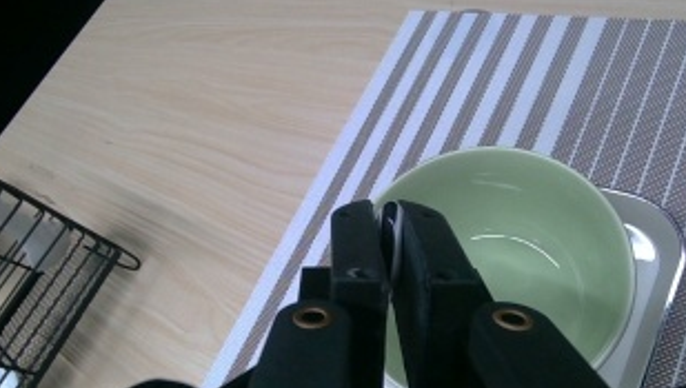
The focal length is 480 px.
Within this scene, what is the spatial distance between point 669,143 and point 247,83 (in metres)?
0.34

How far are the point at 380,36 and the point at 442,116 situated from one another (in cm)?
11.0

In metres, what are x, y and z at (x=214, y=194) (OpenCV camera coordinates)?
(-0.107, 0.000, 0.400)

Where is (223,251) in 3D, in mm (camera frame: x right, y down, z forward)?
(-91, 44, 365)

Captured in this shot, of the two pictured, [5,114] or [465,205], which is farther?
[5,114]

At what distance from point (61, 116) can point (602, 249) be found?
59.4 centimetres

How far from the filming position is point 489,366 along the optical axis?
0.06 metres

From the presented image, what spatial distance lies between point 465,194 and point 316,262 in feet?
0.40

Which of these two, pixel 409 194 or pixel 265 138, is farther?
pixel 265 138

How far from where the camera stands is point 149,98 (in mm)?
511

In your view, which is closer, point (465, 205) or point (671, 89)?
point (465, 205)

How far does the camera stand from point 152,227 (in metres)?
0.41

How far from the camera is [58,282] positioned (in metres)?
0.43

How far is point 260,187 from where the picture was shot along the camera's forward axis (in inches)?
15.02

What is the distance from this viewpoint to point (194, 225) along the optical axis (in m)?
0.39

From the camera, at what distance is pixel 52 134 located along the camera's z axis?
1.851 feet

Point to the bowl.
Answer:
(533, 238)

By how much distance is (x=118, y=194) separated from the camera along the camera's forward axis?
0.45 meters
